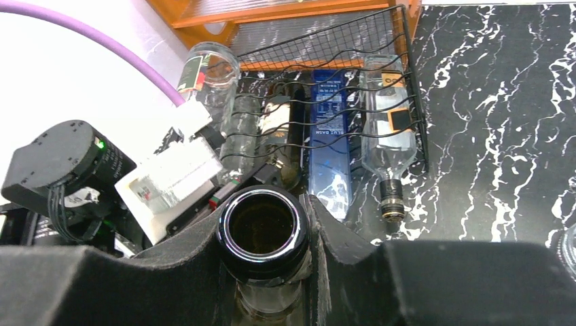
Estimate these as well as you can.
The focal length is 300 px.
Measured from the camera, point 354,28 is 64.8 cm away.
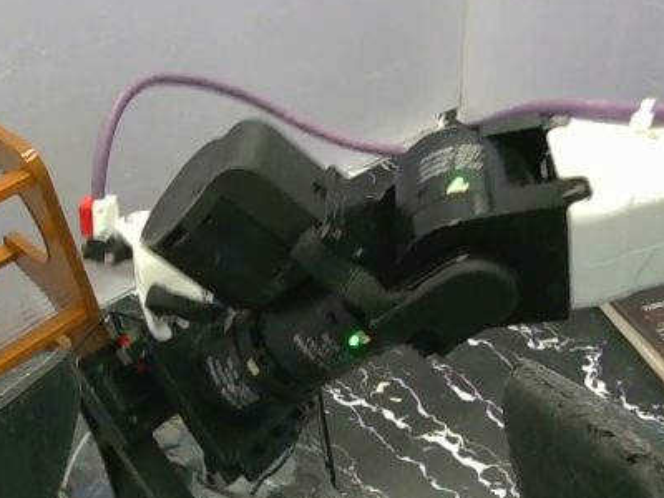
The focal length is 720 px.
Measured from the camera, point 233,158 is 26.5 cm away.
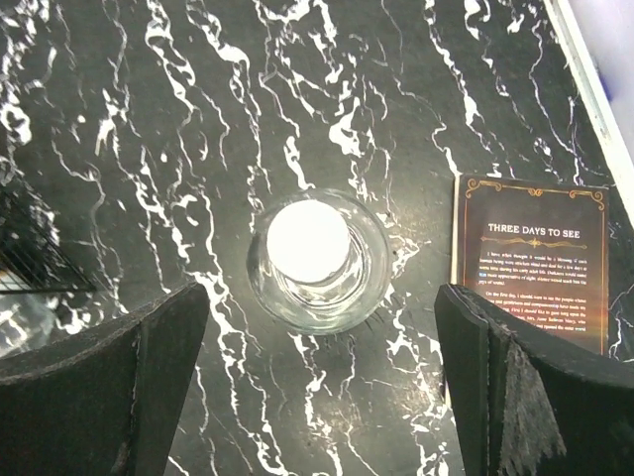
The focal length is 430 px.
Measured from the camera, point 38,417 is 6.9 cm away.
